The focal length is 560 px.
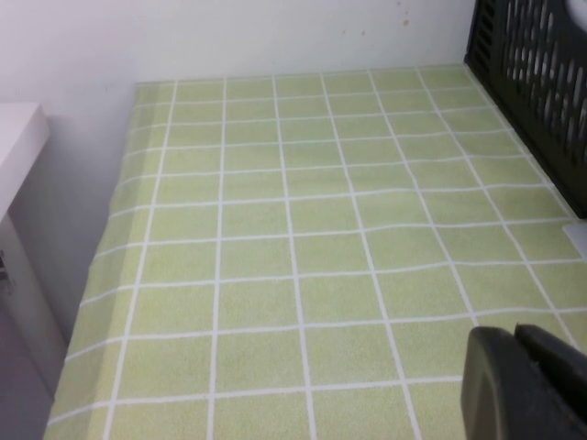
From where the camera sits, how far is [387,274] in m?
0.353

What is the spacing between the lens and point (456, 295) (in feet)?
1.107

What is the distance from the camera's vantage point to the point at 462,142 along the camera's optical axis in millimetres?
477

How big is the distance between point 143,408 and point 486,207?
269 millimetres

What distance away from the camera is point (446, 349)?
0.306m

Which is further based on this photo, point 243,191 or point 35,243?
point 35,243

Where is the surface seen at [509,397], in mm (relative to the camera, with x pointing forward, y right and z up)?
(86, 33, -26)

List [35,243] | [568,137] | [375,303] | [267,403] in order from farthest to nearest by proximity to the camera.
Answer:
[35,243], [568,137], [375,303], [267,403]

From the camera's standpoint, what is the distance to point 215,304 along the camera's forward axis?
1.100ft

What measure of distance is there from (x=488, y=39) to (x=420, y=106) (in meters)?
0.095

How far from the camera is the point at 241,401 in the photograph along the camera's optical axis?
11.14 inches

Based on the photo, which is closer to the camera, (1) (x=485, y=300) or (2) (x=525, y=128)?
(1) (x=485, y=300)

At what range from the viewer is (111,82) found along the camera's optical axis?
0.571 meters

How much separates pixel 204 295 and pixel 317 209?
0.112 m

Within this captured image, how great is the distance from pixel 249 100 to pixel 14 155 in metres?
0.214

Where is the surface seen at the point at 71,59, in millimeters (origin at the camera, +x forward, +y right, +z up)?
(550, -219, 163)

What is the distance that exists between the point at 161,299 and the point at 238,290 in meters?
0.046

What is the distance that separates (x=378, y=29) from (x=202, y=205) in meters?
0.286

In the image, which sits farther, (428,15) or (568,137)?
(428,15)

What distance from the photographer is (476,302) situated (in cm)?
33.3

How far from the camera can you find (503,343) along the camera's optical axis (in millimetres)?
104

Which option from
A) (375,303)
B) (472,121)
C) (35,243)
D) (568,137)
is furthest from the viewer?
(35,243)

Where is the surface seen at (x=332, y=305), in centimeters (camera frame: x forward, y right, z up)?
(33.3, 2.2, -4.8)
